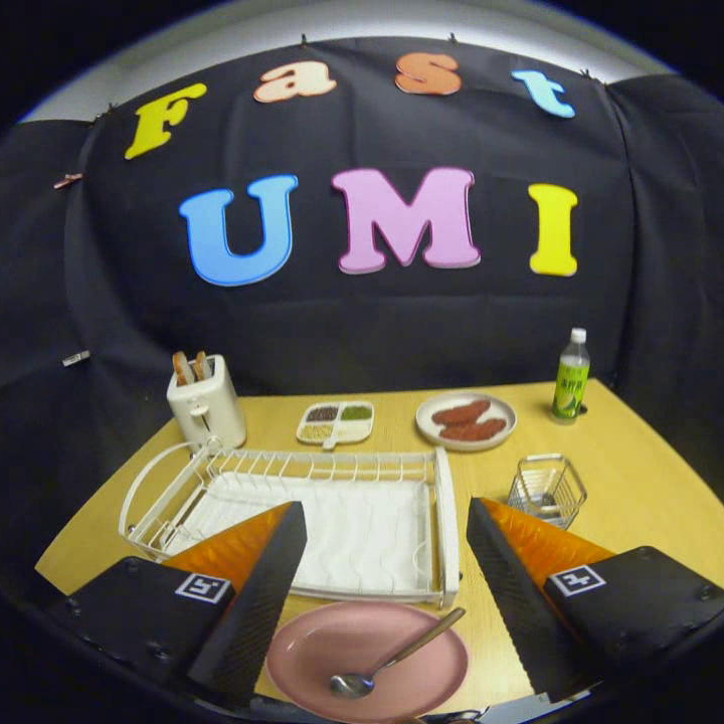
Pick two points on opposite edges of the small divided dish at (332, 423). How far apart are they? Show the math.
True size ≈ 15.6 cm
Edge pixels: (299, 425), (373, 425)
Size in pixels = 373 - 299 = 74 px
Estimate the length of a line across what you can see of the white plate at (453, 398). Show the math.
True size ≈ 20.0 cm
Edge pixels: (415, 421), (516, 421)
Size in pixels = 516 - 415 = 101 px
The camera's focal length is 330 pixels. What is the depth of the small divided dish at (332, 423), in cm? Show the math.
Depth = focal length × true size / size in pixels = 330 × 15.6 / 74 = 69.6 cm
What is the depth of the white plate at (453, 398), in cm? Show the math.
Depth = focal length × true size / size in pixels = 330 × 20.0 / 101 = 65.3 cm
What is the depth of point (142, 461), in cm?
55.3
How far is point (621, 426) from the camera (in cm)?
52.9
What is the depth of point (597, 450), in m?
0.478
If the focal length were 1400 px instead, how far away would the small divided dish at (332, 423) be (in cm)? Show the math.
Depth = focal length × true size / size in pixels = 1400 × 15.6 / 74 = 295.1 cm
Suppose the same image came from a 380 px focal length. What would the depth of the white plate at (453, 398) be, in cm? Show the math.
Depth = focal length × true size / size in pixels = 380 × 20.0 / 101 = 75.2 cm
